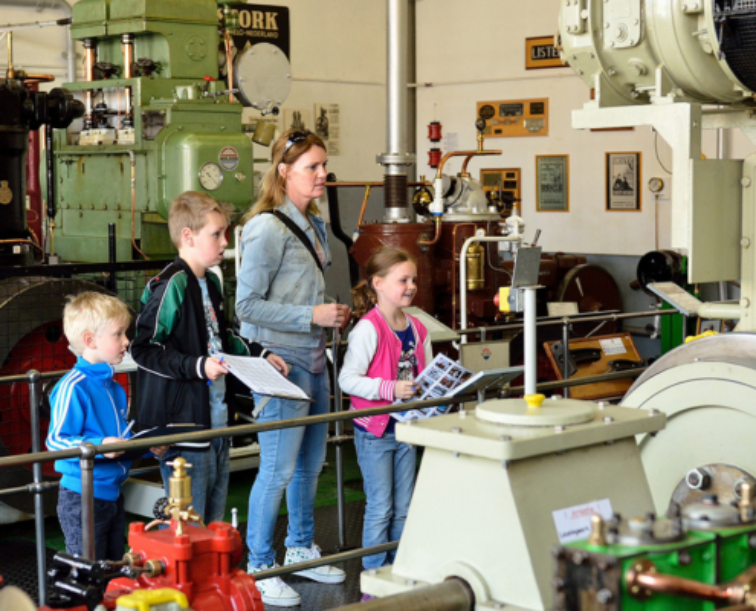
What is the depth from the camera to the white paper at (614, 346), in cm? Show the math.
Edges: (600, 347), (624, 345)
Real size parallel to the image plane ~ 13.1 cm
Apparent size = sqrt((624 - 600)**2 + (347 - 345)**2) = 24 px
Focal length ~ 1080 px
Depth = focal length * real size / apparent size = 1080 * 13.1 / 24 = 589.5 cm
